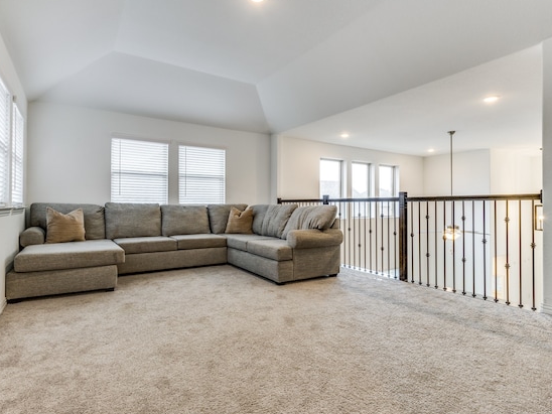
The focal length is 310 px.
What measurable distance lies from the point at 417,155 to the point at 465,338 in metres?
7.44

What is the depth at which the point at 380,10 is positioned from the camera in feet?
9.82

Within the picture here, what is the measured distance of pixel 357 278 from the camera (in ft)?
12.9

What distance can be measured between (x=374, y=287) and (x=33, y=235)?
3941 mm

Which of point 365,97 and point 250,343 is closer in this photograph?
point 250,343

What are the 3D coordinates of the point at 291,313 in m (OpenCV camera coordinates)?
(0.13, 0.91, 2.61)

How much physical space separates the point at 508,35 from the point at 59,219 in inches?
205

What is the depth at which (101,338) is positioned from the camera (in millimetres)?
2134

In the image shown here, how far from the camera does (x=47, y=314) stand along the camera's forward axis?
103 inches

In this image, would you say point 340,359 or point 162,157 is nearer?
point 340,359

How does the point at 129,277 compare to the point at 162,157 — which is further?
the point at 162,157

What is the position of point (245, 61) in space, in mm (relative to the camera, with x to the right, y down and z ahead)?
(-415, -1964, 4191)

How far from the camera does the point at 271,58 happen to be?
410 cm

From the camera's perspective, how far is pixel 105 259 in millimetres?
3288

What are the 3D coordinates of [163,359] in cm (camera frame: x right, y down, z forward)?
(-67, 91, 184)

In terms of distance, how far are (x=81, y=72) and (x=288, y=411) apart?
4654 millimetres

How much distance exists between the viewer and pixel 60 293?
3.14 m

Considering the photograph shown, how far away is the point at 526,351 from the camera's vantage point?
75.7 inches

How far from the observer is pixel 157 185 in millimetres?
5342

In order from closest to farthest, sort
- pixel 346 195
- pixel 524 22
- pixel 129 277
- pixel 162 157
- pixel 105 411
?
pixel 105 411, pixel 524 22, pixel 129 277, pixel 162 157, pixel 346 195

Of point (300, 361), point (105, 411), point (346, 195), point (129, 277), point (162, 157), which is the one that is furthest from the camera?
point (346, 195)

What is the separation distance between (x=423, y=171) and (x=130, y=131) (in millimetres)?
7650

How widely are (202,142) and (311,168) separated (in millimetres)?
2447
